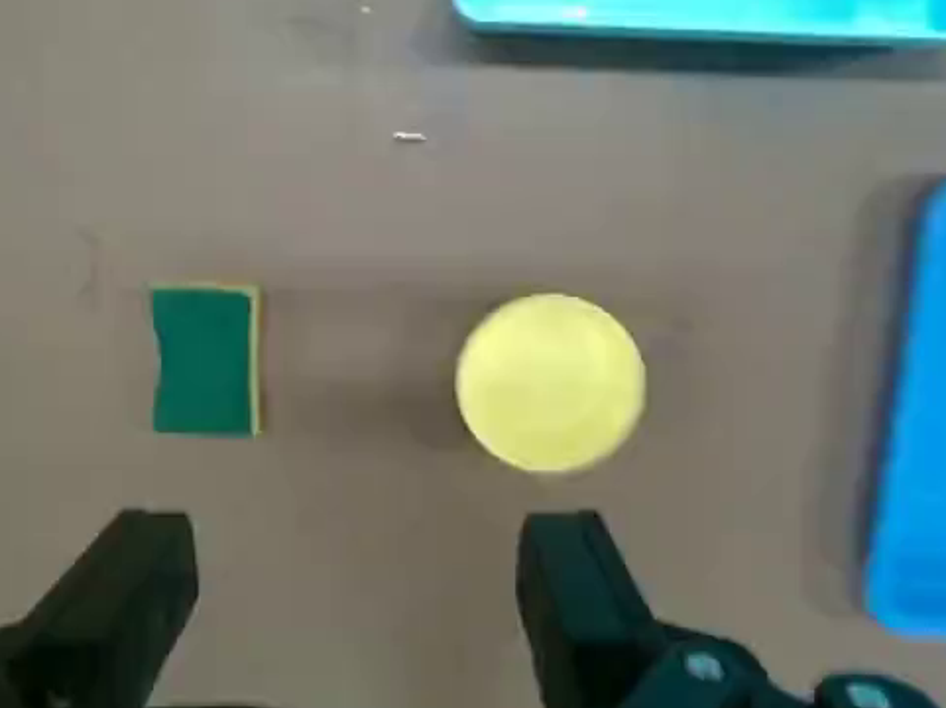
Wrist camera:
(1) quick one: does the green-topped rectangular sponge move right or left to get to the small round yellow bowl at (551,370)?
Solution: right
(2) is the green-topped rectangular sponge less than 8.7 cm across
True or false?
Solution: true
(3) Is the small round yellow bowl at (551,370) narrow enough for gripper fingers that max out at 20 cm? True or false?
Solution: true
